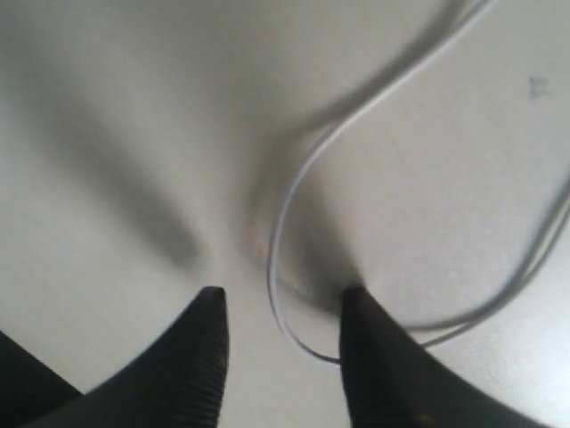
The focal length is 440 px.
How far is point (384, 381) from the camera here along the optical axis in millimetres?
80

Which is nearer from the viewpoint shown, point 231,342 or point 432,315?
point 432,315

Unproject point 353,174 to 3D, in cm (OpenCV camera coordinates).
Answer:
(1.6, -0.5, 10.2)

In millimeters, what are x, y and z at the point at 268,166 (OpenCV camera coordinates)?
(-4, -8, 106)

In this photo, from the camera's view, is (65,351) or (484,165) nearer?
(484,165)

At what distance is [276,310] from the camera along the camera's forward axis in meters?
0.132

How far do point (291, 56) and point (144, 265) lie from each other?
0.077 metres

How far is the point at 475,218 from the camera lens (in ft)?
0.340

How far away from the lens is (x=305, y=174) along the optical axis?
10.5cm

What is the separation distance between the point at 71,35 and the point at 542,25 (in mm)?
95

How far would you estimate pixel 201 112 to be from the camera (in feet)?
0.333

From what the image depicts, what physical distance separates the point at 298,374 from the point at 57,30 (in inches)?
4.75

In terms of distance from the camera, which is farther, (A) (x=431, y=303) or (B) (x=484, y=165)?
(A) (x=431, y=303)

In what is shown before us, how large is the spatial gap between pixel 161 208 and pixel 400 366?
72 millimetres

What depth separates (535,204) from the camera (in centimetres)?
9.9

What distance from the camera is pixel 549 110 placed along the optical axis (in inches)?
3.46

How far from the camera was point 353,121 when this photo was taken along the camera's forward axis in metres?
0.096

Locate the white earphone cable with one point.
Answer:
[272, 255]
